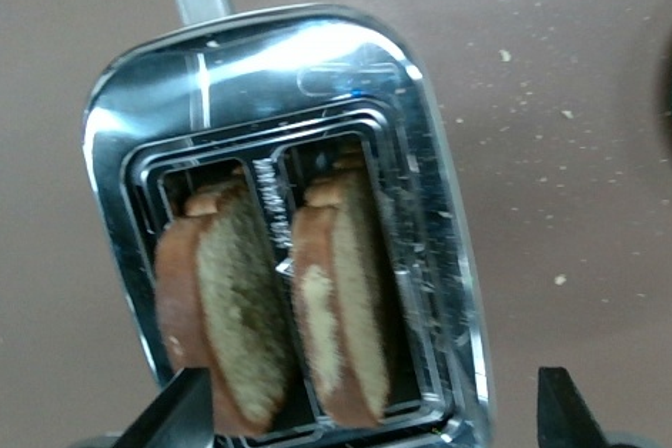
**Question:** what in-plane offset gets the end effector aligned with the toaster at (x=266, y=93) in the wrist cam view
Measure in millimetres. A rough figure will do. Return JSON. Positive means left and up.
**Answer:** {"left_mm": 49, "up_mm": 88}

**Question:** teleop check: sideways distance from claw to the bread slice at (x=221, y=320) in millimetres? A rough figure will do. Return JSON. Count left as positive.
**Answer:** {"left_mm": 66}

